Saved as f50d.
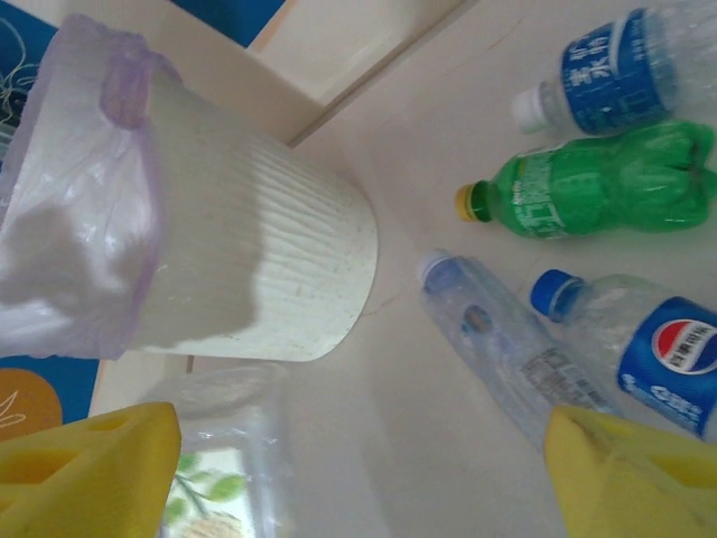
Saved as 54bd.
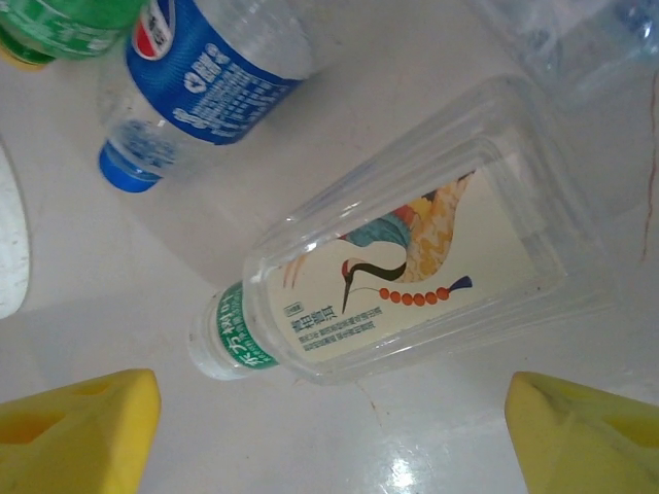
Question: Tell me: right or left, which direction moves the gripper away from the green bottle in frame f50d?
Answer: left

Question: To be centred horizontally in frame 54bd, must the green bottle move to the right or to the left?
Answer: right

